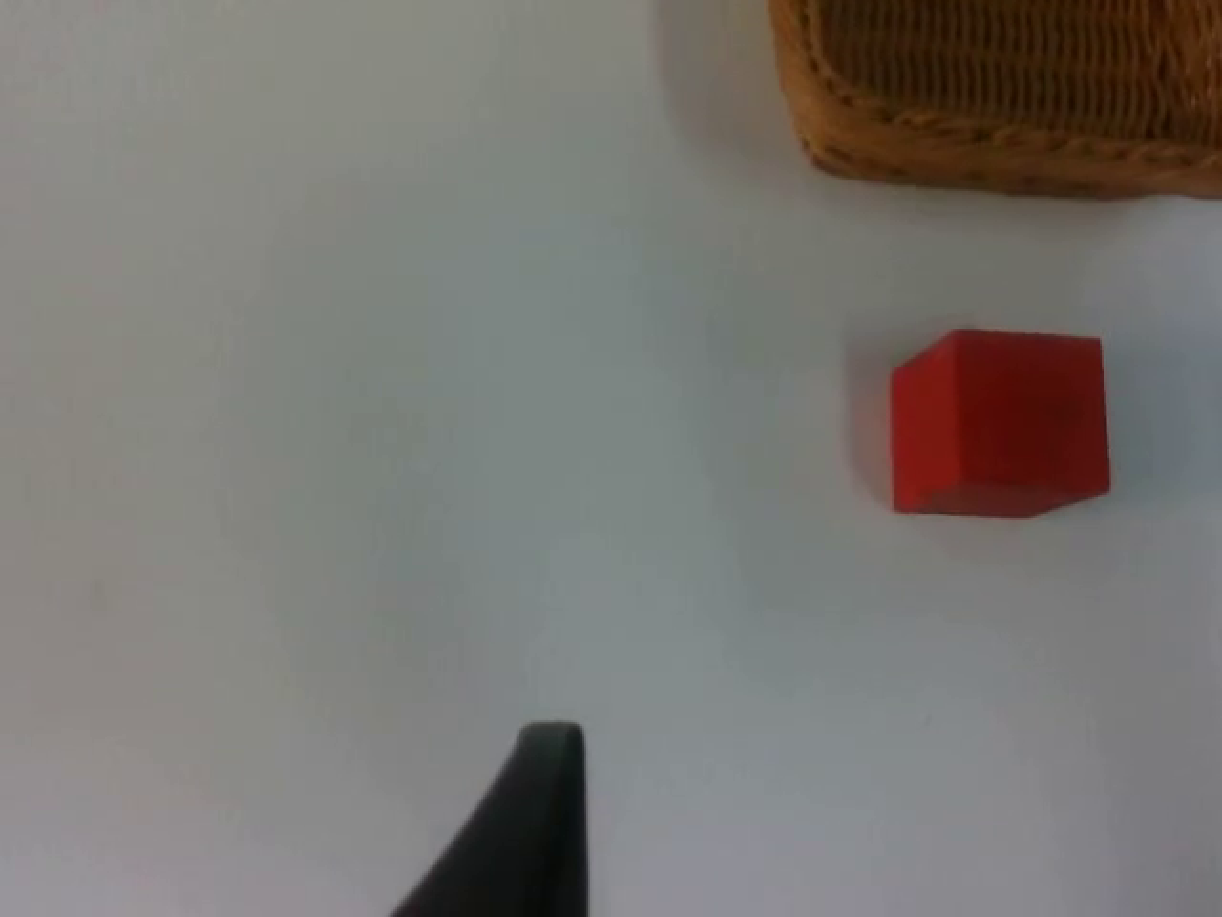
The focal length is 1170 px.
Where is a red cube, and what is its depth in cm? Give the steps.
Location: (997, 423)
Edge pixels: (888, 423), (1106, 423)
Apparent size = 1106 - 888 = 218 px
Real size: about 6.7 cm
Distance = focal length * real size / apparent size = 1170 * 6.7 / 218 = 36.0 cm
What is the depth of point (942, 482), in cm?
35.5
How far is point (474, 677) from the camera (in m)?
0.353
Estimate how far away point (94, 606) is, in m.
0.336
